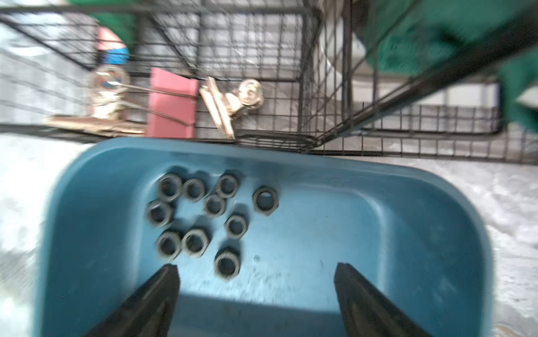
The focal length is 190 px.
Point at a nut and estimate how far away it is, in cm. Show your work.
Pixel: (195, 241)
Edge pixels: (187, 253), (203, 230)
Size in pixels = sqrt((203 - 187)**2 + (253 - 230)**2) = 28 px
Actual size ~ 2.2 cm
Depth = focal length * actual size / size in pixels = 190 * 2.2 / 28 = 14.9 cm
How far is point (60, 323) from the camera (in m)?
0.115
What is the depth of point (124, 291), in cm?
16.2
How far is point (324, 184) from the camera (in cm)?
16.5
